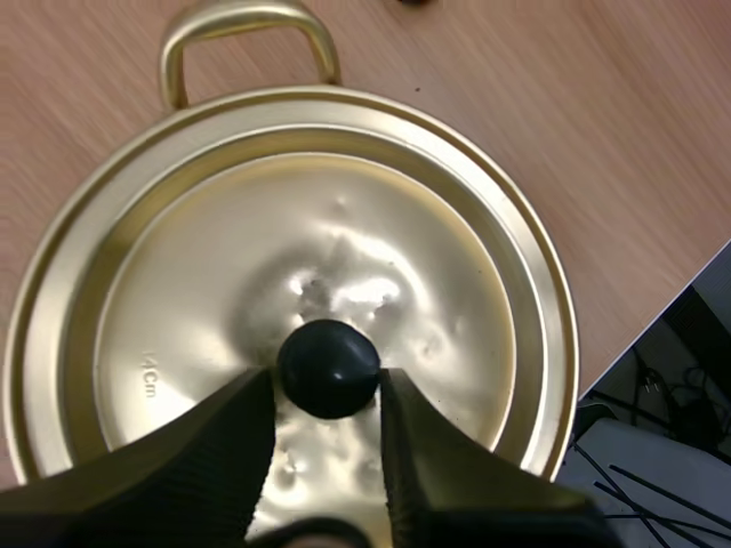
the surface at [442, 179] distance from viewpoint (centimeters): 15
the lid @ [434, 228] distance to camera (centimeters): 15
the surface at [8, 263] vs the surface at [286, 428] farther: surface at [8, 263]
